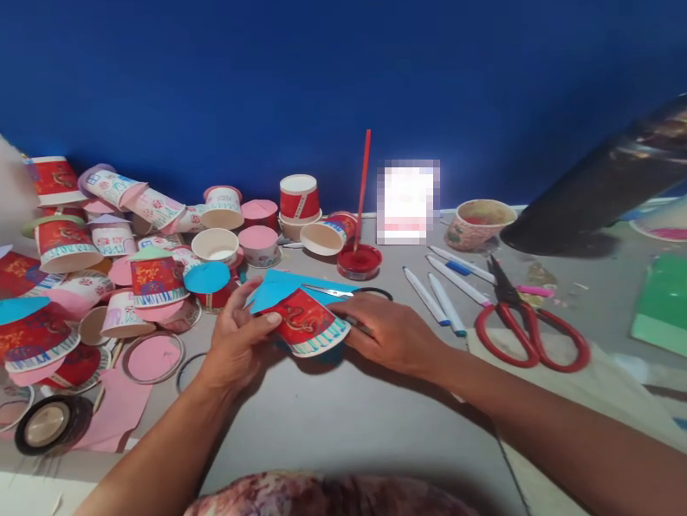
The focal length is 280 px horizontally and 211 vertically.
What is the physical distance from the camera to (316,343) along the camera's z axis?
0.283 metres

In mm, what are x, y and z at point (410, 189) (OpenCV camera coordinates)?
(169, -242, 800)

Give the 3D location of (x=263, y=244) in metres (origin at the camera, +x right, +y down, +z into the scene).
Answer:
(-0.117, -0.027, 0.403)

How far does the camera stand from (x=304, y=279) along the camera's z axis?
426 mm

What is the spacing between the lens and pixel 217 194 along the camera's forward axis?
1.294 ft

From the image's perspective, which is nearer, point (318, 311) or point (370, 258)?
point (318, 311)

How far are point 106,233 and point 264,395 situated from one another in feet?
1.192

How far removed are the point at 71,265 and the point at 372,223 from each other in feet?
1.574

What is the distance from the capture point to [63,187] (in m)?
0.305

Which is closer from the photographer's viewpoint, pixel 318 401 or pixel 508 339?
pixel 318 401

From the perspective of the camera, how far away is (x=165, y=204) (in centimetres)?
35.3

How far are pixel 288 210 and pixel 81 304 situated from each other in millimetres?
332

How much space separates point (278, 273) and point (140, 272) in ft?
0.673

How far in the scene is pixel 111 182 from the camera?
31.8cm

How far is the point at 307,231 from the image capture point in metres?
0.432

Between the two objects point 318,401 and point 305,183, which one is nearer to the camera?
point 318,401

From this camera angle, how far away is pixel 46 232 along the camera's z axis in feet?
0.874

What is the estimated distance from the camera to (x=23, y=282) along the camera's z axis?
0.856ft

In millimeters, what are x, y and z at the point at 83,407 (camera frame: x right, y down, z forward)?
(-301, 240, 268)

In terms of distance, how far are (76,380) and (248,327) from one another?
0.834 feet

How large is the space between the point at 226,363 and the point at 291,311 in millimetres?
90
